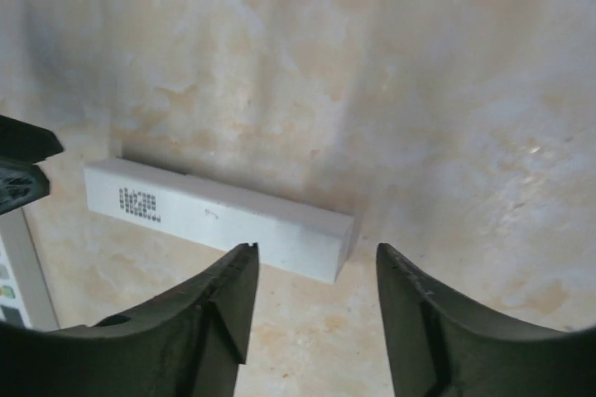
the remote control at (2,244) distance from fingertips: 25.0 cm
